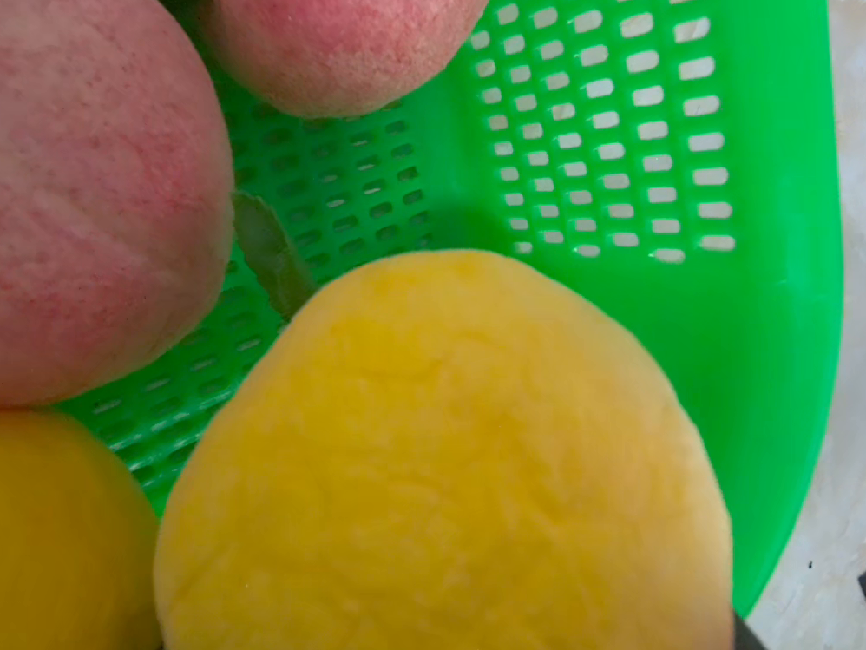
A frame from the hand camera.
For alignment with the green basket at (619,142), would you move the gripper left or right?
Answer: Right
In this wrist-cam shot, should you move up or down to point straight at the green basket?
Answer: Up
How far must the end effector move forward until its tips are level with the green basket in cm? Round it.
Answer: 8 cm
